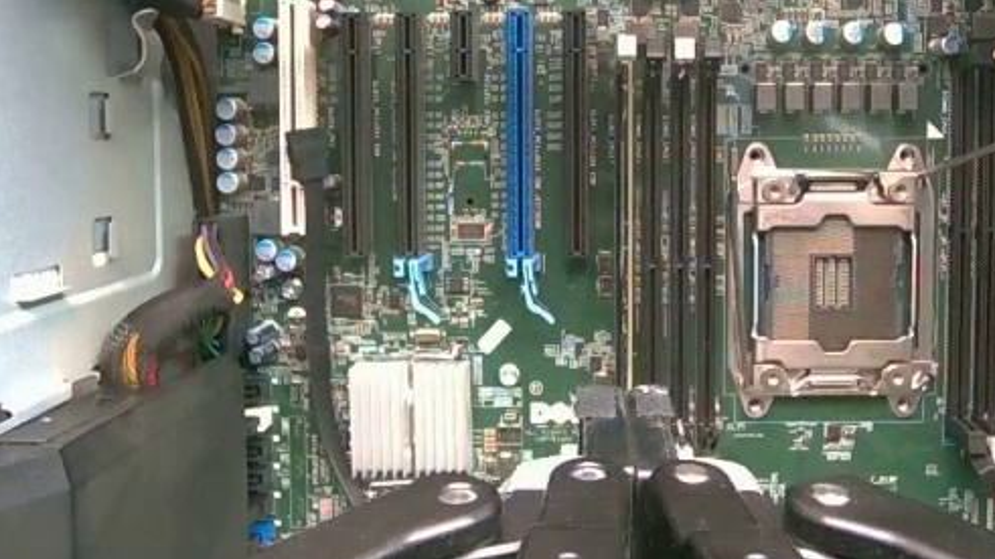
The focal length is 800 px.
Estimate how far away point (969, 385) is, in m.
0.303
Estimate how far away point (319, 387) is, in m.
0.301
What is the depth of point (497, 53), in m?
0.303
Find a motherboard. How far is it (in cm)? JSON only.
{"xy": [643, 132], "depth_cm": 30.1}
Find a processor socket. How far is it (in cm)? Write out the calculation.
Position in the image: (831, 288)
Endpoints: (831, 171), (831, 393)
Size in pixels = 393 - 171 = 222 px
Physical size: about 8.4 cm
Depth = focal length * physical size / size in pixels = 800 * 8.4 / 222 = 30.3 cm
